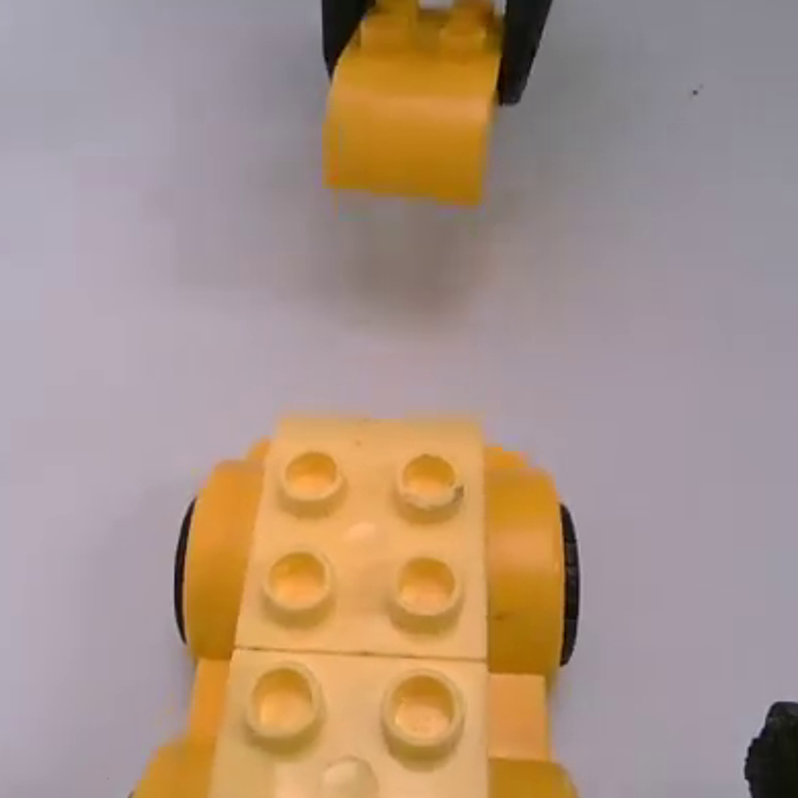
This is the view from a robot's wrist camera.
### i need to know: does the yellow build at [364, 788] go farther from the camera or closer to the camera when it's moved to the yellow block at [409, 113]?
farther

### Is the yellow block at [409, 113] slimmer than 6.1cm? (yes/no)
Yes.

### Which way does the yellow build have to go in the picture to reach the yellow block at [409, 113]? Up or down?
up

